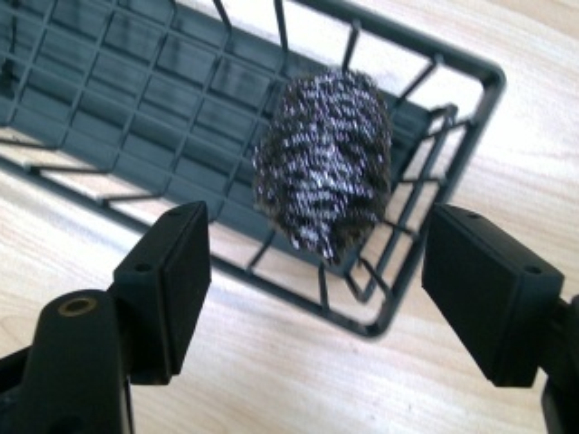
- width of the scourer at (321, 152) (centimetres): 5
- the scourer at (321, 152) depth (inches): 5
